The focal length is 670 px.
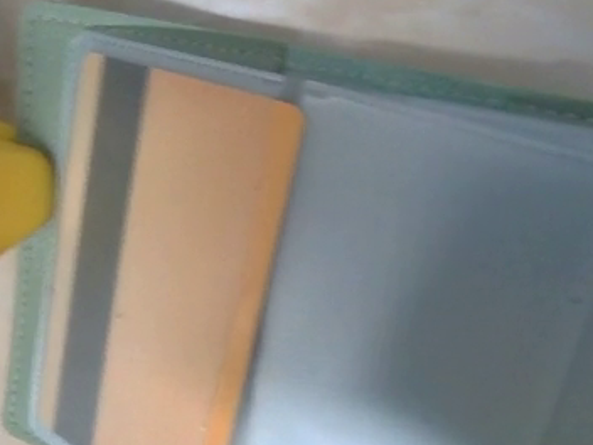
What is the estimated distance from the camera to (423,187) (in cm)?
11.1

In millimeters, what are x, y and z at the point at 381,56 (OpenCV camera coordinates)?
(15, -29, 118)

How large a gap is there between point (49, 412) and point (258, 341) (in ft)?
0.224

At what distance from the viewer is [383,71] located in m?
0.118

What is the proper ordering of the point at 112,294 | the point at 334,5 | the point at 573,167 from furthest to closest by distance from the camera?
the point at 112,294
the point at 334,5
the point at 573,167

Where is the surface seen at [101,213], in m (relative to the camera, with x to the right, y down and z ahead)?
(-0.042, -0.002, 0.143)

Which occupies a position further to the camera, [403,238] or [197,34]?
[197,34]

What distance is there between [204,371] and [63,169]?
0.055m

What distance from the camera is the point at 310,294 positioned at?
12.2cm

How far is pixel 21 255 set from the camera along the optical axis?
16.1cm

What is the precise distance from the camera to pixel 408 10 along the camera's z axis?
11.5 cm

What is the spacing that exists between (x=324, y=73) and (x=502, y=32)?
0.031 metres

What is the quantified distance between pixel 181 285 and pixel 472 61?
0.229 ft

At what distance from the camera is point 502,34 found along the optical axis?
108 mm

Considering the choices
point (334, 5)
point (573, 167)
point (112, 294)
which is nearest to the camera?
point (573, 167)

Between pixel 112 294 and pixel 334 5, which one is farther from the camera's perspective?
pixel 112 294

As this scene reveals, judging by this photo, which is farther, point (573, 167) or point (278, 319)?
point (278, 319)

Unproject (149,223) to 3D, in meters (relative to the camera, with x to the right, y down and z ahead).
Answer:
(-0.030, 0.000, 0.137)

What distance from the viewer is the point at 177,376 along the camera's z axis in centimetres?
13.8

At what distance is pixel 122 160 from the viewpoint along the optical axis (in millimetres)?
139

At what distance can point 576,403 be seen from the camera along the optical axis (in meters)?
0.101

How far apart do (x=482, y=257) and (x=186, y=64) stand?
0.220 feet

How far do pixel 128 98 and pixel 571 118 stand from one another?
0.275 feet
